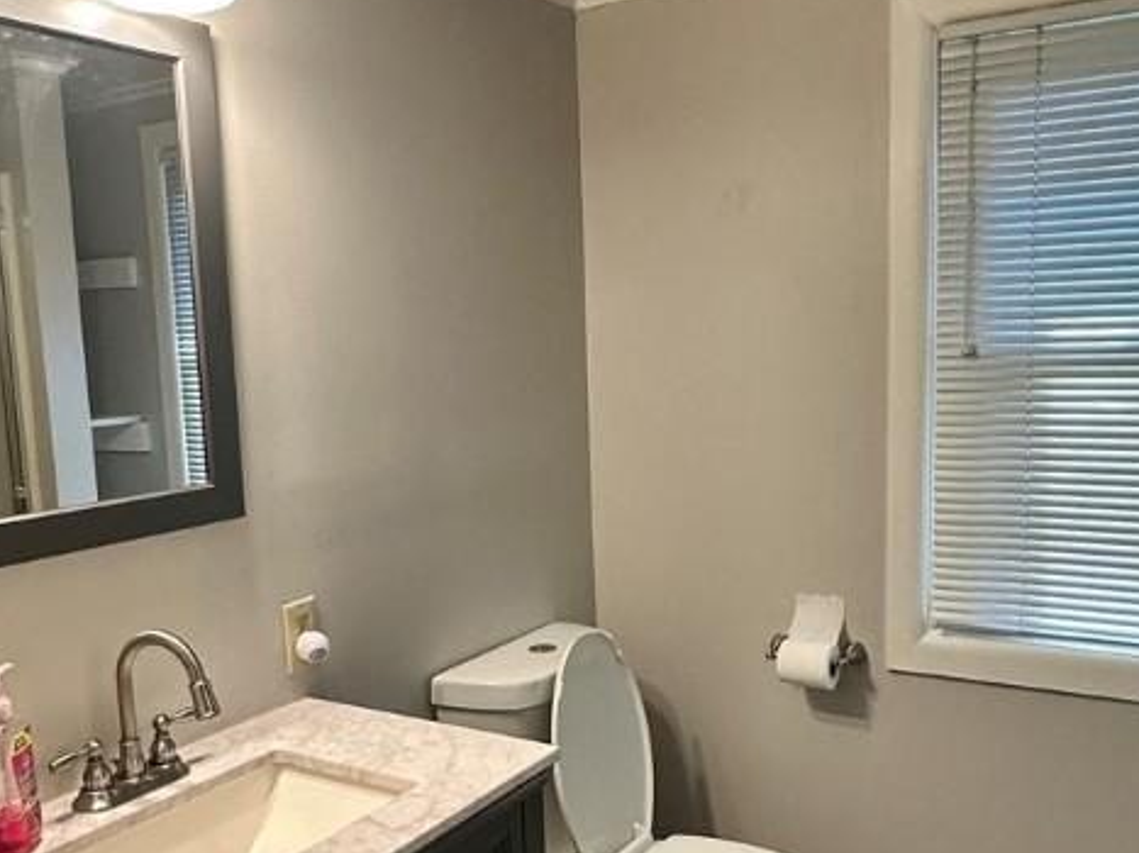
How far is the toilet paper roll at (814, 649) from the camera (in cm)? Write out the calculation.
Edges: (815, 593), (815, 691)
Actual span ≈ 21.1 cm
Apparent span = 691 - 593 = 98 px
Focal length ≈ 1120 px
Depth = focal length * actual span / apparent span = 1120 * 21.1 / 98 = 241.1 cm
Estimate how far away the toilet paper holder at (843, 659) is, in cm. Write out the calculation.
Edges: (767, 649), (868, 658)
Actual span ≈ 22.2 cm
Apparent span = sqrt((868 - 767)^2 + (658 - 649)^2) = 101 px
Depth = focal length * actual span / apparent span = 1120 * 22.2 / 101 = 246.2 cm
